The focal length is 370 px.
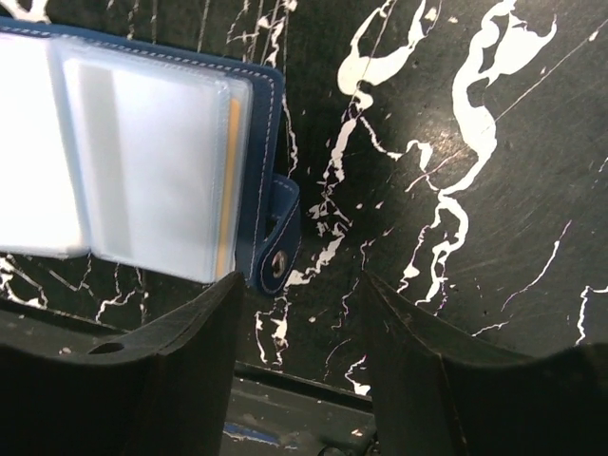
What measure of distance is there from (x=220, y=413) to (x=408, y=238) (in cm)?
10.5

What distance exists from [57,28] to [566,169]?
19.4cm

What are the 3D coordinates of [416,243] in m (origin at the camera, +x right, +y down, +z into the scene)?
(0.050, 0.005, 0.167)

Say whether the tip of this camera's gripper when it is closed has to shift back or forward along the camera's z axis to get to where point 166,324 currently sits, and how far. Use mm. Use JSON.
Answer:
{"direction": "back", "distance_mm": 57}

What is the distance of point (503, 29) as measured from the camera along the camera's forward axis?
118 millimetres

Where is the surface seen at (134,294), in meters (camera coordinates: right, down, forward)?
(-0.095, 0.035, 0.208)

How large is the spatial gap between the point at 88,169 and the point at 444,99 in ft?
0.465

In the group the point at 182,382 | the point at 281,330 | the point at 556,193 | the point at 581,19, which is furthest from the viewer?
the point at 281,330

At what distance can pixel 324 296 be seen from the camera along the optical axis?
19.1 centimetres

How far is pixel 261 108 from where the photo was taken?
0.138m

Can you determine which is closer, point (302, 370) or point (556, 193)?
point (556, 193)

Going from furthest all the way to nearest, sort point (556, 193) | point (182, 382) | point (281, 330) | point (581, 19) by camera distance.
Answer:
point (281, 330) > point (556, 193) > point (581, 19) > point (182, 382)

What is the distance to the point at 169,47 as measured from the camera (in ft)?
0.435

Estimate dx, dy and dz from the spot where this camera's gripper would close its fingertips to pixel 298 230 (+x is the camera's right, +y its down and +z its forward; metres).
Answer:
(-0.001, -0.020, 0.004)

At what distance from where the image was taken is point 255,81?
0.134 m

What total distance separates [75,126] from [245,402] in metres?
0.204

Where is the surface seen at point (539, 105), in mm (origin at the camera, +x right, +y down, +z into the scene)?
(83, -44, 130)

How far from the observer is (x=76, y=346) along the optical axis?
0.248m

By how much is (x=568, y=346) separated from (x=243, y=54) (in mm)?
208

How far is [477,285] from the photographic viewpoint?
0.176 metres

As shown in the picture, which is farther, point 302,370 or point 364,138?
point 302,370

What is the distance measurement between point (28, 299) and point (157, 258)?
0.369 feet

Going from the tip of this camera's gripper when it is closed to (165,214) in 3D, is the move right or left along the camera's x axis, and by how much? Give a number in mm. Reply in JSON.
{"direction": "left", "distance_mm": 58}

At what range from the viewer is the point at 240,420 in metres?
0.272

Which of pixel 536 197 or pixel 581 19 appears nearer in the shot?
pixel 581 19

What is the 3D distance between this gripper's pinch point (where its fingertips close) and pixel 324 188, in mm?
40

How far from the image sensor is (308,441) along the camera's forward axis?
275 millimetres
